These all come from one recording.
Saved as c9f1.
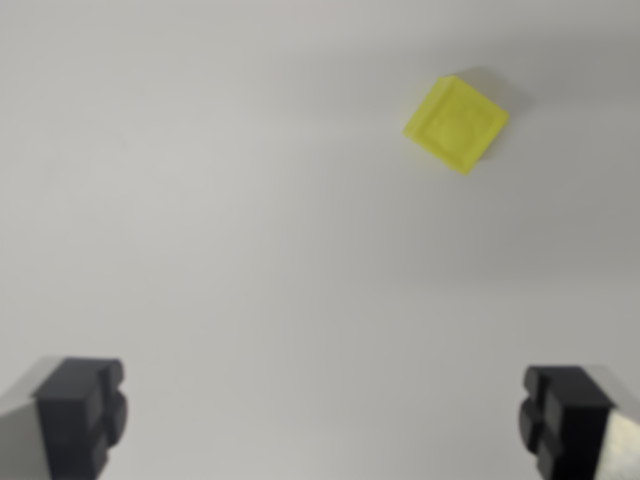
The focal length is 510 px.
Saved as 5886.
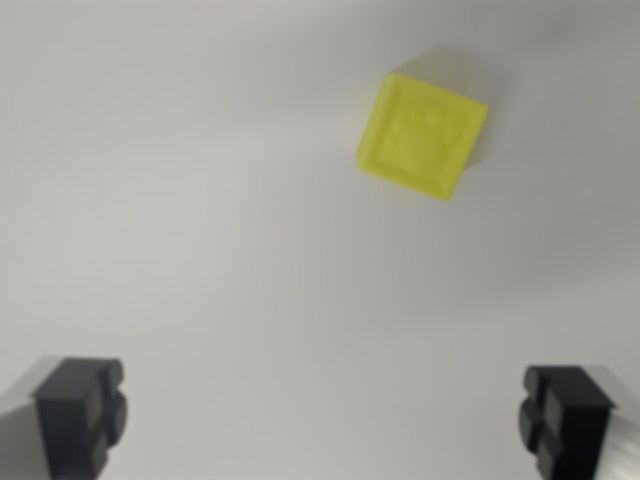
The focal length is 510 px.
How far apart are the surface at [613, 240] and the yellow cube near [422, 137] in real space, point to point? 165 millimetres
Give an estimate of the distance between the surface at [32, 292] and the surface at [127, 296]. 65 millimetres
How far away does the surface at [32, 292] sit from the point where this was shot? 352 millimetres
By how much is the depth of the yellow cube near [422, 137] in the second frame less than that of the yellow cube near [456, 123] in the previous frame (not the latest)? 111 millimetres
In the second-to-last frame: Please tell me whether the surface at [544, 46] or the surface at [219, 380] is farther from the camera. the surface at [219, 380]
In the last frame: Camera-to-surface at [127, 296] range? 353 millimetres
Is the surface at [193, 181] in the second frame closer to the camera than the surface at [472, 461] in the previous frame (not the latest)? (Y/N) Y
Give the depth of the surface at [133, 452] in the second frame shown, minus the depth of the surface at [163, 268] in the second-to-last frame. -83 millimetres
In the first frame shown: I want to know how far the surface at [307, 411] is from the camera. 505 millimetres
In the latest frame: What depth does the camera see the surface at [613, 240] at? 339 millimetres
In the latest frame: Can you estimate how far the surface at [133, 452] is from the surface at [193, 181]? 215 millimetres
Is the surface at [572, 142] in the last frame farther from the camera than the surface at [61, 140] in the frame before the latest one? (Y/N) N
